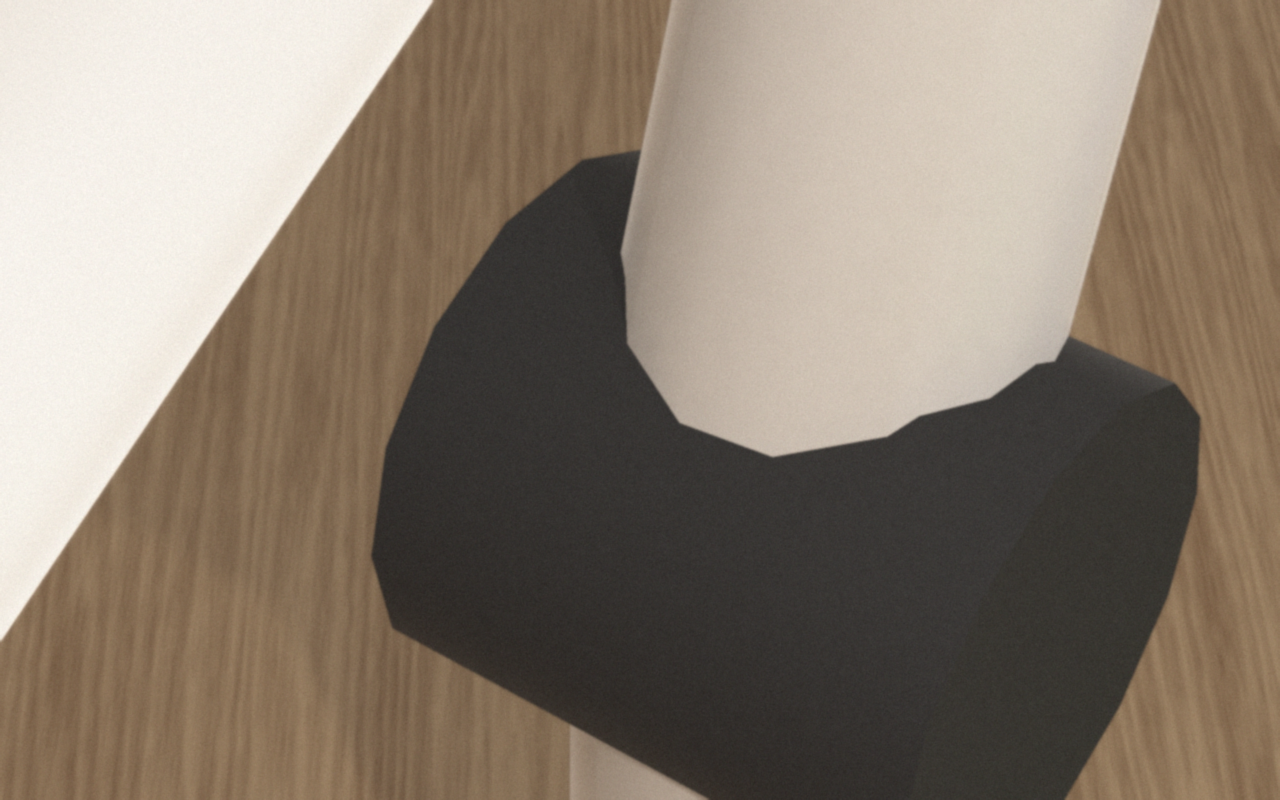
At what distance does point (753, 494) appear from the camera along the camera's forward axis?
567mm

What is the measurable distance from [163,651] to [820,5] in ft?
1.279

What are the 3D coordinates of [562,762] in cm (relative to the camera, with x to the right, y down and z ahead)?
(-2.0, 9.2, 84.2)

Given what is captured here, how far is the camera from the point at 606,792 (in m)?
0.637

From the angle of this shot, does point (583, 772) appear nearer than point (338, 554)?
Yes

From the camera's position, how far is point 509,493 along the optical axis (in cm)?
58.8

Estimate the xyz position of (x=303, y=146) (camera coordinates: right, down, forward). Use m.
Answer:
(-0.034, -0.025, 0.330)

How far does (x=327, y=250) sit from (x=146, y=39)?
69.2 cm

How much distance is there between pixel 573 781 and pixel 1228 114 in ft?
1.544

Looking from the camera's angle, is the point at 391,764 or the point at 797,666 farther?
the point at 391,764

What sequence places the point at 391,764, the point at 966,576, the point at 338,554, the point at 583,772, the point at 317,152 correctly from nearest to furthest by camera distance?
the point at 317,152 → the point at 966,576 → the point at 583,772 → the point at 391,764 → the point at 338,554

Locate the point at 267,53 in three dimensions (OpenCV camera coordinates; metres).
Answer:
(-0.036, -0.033, 0.316)

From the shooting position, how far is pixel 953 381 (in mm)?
565

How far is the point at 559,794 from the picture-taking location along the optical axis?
834 mm

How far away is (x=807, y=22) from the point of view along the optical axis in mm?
537

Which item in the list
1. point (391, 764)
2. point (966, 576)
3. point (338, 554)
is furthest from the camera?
point (338, 554)

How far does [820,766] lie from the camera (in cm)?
56.7

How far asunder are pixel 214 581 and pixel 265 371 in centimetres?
8.6

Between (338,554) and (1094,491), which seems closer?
(1094,491)

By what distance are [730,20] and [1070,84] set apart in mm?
57

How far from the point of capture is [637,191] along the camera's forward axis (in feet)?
1.929

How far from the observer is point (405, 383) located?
3.113 ft

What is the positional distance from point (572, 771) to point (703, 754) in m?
0.078
